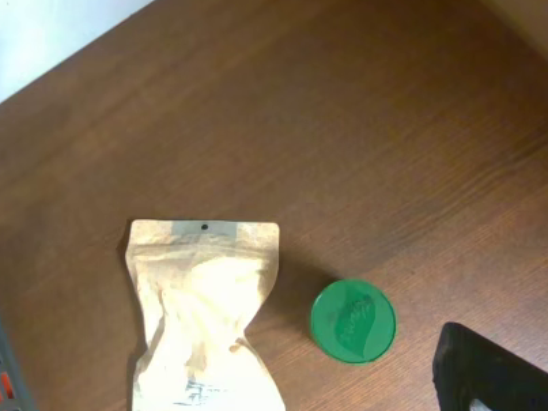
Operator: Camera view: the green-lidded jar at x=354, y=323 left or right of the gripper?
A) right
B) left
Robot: A
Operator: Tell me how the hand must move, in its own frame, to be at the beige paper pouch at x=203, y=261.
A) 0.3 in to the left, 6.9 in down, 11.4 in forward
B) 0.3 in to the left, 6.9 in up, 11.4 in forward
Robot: A
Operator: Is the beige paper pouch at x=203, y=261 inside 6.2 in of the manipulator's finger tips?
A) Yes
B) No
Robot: B
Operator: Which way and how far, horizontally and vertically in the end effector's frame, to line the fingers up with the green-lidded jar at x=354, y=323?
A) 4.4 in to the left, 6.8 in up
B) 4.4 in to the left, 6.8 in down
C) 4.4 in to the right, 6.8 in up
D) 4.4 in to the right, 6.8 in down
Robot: D
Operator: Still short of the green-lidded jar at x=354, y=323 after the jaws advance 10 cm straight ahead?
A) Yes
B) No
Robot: A
